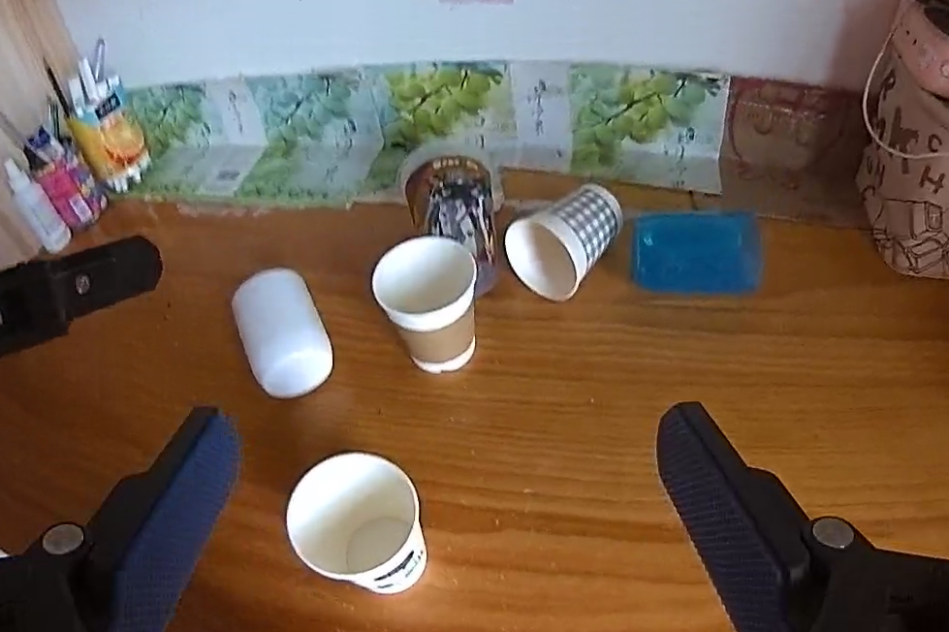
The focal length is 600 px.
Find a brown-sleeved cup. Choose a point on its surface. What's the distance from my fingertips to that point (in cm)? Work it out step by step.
Where the fingertips would meet: pixel (455, 411), depth ≈ 12.9 cm
Brown-sleeved cup: pixel (429, 302), depth ≈ 42.4 cm
Ahead = object depth - fingertip depth = 42.4 - 12.9 = 29.5 cm
Right of the fingertips ≈ -1.6 cm
Down from the fingertips ≈ 0.3 cm
Distance = sqrt(ahead^2 + right^2 + down^2) = sqrt(29.5^2 + (-1.6)^2 + 0.3^2) = 29.5 cm
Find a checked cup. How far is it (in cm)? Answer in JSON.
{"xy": [563, 239], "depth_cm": 43.8}
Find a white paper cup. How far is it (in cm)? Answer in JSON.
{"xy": [360, 523], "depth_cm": 36.2}
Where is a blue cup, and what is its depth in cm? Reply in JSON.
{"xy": [696, 252], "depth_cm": 43.2}
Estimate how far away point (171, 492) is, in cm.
8.3
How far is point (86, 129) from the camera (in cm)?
62.0
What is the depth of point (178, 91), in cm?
68.5
